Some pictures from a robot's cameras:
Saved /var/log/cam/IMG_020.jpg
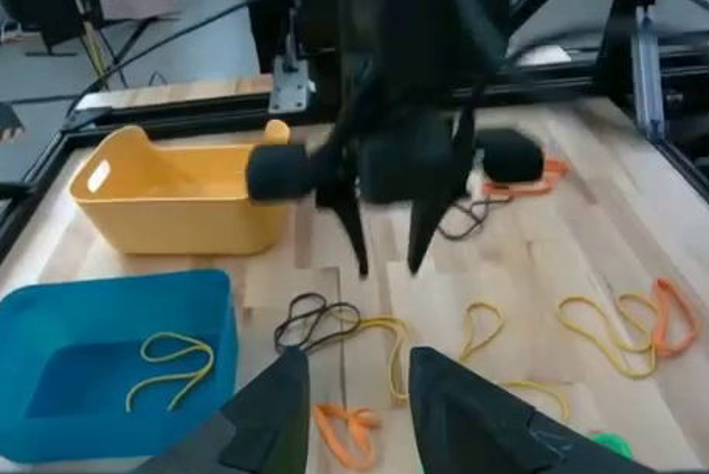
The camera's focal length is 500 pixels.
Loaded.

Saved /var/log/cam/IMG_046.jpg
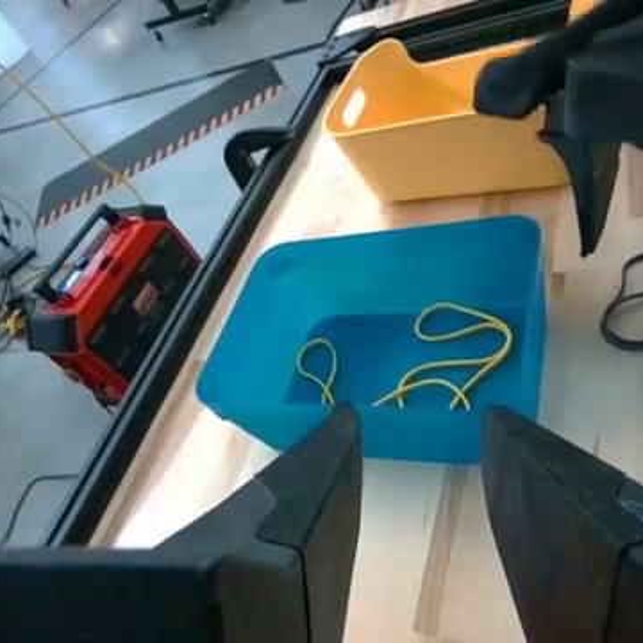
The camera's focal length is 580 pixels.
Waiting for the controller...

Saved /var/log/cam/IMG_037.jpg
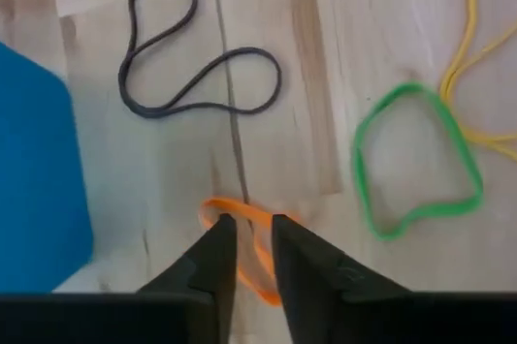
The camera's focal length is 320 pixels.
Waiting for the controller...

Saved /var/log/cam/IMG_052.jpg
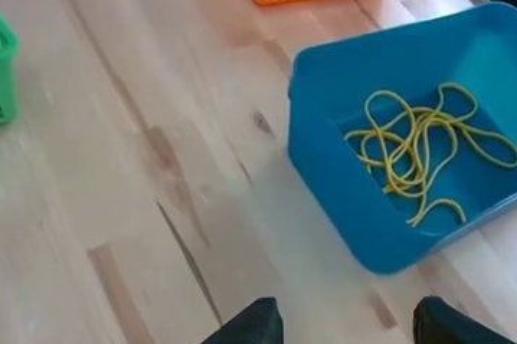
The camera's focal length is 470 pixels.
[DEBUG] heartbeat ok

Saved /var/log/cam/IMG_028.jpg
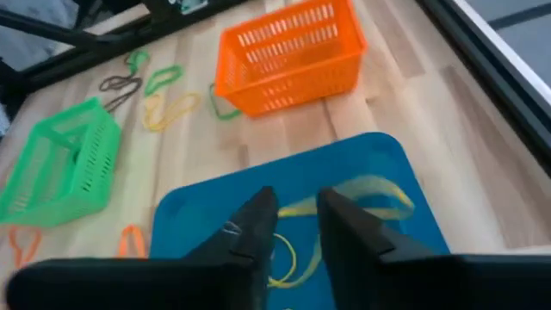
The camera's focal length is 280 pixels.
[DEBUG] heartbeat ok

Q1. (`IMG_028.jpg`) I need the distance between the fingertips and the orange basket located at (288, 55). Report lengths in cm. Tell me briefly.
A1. About 28.7 cm.

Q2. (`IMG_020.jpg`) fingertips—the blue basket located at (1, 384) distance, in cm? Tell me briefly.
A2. My estimate: 36.5 cm.

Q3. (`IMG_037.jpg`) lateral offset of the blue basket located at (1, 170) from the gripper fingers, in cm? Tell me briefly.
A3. Probably 9.4 cm left.

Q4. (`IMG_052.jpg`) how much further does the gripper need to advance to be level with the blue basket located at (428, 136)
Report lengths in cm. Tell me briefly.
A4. Approx. 24.2 cm.

